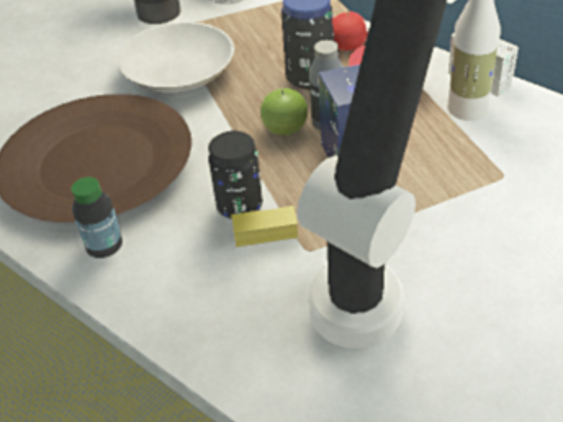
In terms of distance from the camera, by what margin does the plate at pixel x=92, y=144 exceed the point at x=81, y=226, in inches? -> 7.0 inches
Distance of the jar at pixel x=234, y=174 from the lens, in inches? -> 34.8 inches
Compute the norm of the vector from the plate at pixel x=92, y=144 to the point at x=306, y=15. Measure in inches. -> 13.7 inches
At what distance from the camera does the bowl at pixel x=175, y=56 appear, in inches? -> 47.2 inches
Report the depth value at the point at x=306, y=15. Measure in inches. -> 40.5 inches
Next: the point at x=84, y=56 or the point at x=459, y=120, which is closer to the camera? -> the point at x=459, y=120
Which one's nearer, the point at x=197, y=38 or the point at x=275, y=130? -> the point at x=275, y=130
